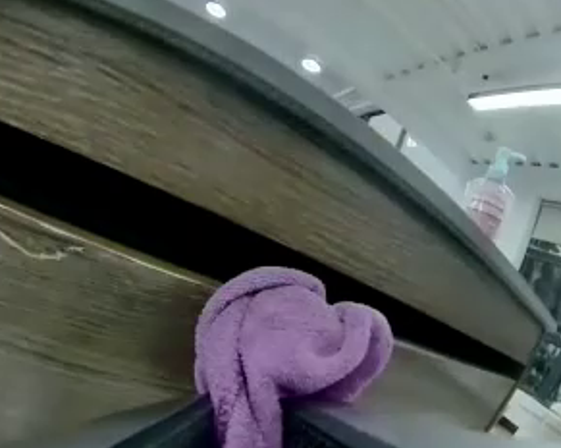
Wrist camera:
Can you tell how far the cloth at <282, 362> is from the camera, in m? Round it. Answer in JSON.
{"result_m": 0.09}
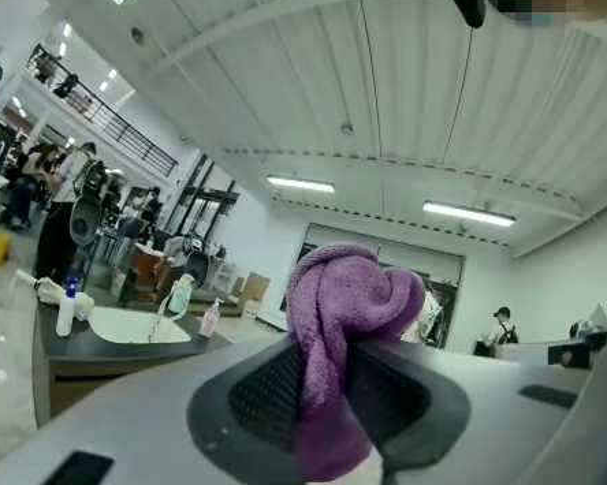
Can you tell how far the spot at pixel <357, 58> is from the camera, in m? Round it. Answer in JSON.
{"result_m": 1.24}
